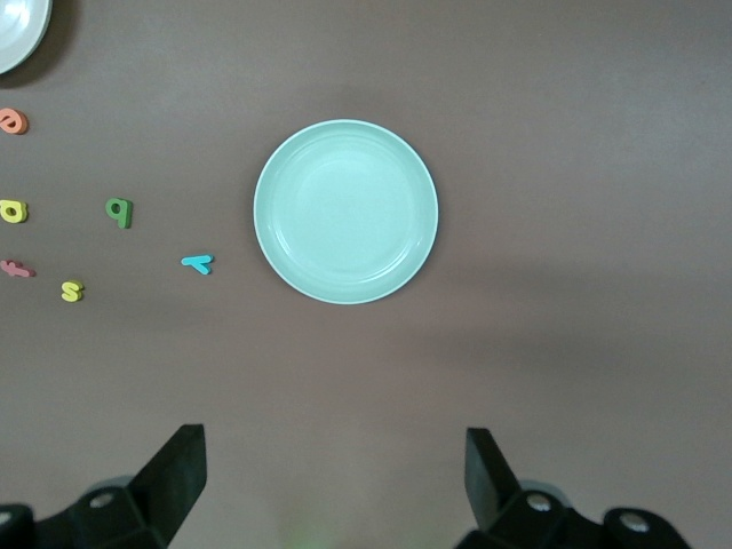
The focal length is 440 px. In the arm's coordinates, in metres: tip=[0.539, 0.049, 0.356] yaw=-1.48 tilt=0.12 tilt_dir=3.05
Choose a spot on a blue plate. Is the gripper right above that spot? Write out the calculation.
Blue plate: pixel (347, 197)
Going straight down, the gripper lands at: (362, 256)
Error right in the picture ≈ -0.016 m
Error up in the picture ≈ 0.067 m
Picture right, in the arm's axes = (cos(yaw), sin(yaw)) = (cos(-1.48), sin(-1.48)) = (0.091, -0.996)
Picture up, in the arm's axes = (-sin(yaw), cos(yaw)) = (0.996, 0.091)
Move = error right × picture right + error up × picture up = -0.016 × (0.091, -0.996) + 0.067 × (0.996, 0.091) = (0.065, 0.022) m
New position = tip + move = (0.539, 0.049) + (0.065, 0.022) = (0.604, 0.071) m
Distance to move = √(0.065² + 0.022²) = 0.069 m
Lined up (within 0.02 m)? 0.069 ≥ 0.02, so no
